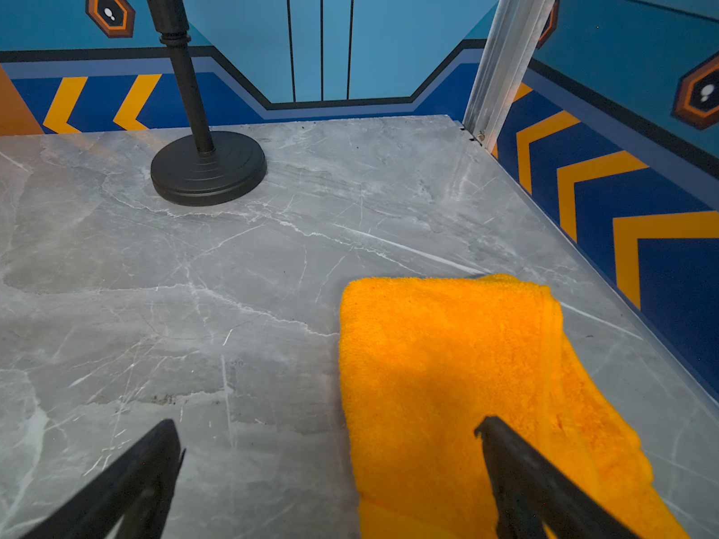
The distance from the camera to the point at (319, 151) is 352 mm.
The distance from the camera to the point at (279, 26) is 342 mm.
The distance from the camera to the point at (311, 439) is 163 mm.
